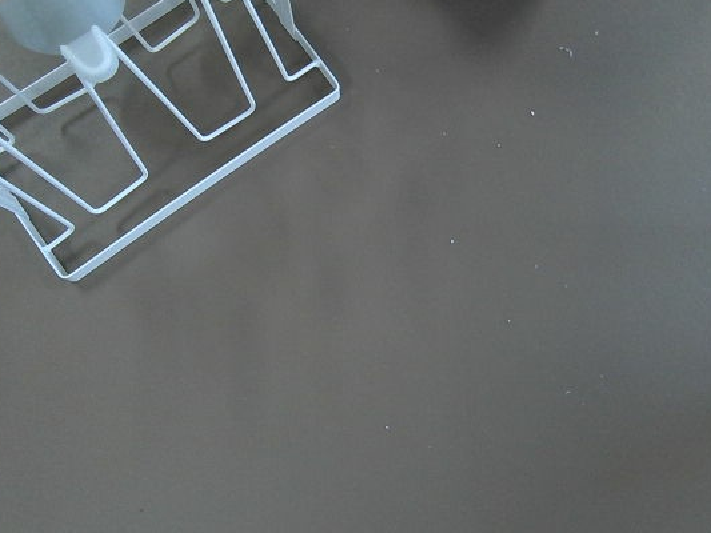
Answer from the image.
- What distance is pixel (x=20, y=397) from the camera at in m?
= 0.409
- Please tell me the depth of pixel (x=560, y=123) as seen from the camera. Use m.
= 0.440
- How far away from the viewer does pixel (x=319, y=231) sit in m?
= 0.427
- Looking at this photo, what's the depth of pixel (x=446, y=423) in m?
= 0.405
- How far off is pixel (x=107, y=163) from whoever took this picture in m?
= 0.435
